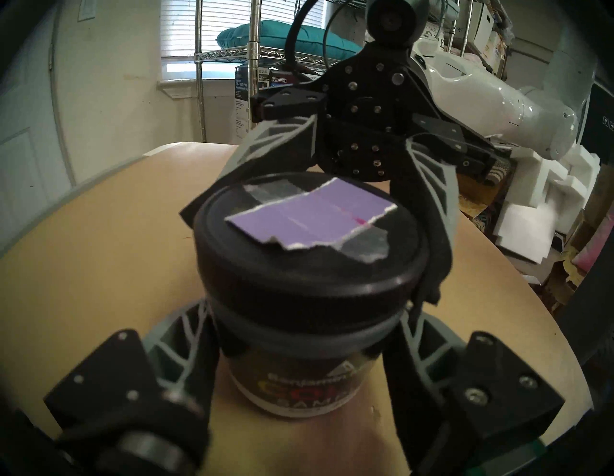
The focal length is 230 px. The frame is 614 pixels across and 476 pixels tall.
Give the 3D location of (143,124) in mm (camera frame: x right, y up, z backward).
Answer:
(-632, 437, -807)

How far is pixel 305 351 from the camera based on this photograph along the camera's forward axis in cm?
6.2

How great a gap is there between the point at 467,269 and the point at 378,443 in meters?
0.161

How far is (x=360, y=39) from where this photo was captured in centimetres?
126.5

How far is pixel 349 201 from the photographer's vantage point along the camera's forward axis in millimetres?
82

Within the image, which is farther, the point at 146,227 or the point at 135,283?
the point at 146,227

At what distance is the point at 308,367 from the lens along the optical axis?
0.066 metres

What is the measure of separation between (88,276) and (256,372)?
0.145 meters

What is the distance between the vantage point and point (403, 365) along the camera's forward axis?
0.242 ft

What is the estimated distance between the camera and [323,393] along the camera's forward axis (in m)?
0.076

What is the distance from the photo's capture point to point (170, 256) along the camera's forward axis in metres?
0.163

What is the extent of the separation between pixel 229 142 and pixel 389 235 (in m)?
1.138

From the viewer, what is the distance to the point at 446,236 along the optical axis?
0.074 meters

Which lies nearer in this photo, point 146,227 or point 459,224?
point 146,227

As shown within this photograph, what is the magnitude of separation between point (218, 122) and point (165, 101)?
230 mm

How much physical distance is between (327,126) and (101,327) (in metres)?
0.176

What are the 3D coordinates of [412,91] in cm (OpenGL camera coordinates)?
(5.8, 7.9, -11.8)

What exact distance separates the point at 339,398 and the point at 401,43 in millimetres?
174

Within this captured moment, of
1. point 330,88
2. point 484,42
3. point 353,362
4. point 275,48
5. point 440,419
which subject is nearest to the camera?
point 440,419

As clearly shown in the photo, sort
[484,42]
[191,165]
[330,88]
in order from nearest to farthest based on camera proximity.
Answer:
[330,88], [191,165], [484,42]

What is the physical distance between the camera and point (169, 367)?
67 millimetres

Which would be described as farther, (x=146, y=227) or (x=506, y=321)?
(x=146, y=227)

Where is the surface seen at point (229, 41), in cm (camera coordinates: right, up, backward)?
(-26.5, 67.4, -70.3)
